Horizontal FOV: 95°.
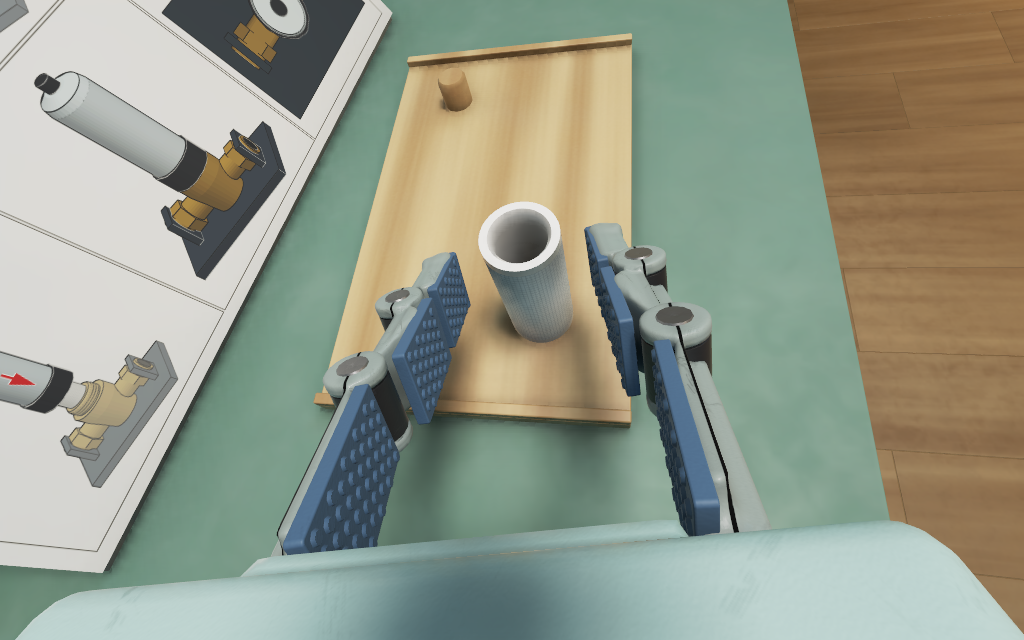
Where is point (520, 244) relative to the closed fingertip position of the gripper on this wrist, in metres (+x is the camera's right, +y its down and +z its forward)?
(0.000, -0.023, 0.038)

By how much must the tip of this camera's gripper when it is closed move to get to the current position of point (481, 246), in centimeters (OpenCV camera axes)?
(-1.6, -1.8, 1.4)

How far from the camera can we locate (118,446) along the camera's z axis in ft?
0.799

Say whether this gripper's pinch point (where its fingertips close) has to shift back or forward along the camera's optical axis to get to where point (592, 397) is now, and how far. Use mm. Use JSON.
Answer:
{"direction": "forward", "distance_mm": 54}

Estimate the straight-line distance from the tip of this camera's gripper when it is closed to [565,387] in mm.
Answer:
76

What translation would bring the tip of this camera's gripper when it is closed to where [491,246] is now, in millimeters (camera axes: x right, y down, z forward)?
(-12, -18, 15)

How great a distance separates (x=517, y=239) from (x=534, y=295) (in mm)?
27

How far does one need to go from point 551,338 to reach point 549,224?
0.071 metres

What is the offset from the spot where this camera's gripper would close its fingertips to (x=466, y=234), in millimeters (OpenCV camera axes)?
(-31, -40, 108)

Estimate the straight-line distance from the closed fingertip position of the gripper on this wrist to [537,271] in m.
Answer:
0.013

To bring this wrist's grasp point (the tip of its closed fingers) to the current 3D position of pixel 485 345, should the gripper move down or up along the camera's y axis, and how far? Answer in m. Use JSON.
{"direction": "down", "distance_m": 0.024}

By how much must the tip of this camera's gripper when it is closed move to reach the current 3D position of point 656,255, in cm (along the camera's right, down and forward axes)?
(3.9, -0.9, -3.0)

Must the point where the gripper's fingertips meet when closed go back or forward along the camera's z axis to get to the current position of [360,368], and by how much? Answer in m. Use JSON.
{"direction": "back", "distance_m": 0.052}

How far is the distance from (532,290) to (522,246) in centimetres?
2.8

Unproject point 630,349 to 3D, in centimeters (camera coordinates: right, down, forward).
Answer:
(3.0, 0.7, 11.8)

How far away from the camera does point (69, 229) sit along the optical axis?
235mm

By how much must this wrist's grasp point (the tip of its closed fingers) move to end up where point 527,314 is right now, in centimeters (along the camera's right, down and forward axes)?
(0.3, 0.8, 4.0)

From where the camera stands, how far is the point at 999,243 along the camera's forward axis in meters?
0.975

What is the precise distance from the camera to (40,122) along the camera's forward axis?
0.756 ft

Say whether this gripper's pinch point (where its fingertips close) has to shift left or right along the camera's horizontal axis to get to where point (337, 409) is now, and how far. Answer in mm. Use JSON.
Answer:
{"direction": "left", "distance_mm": 43}
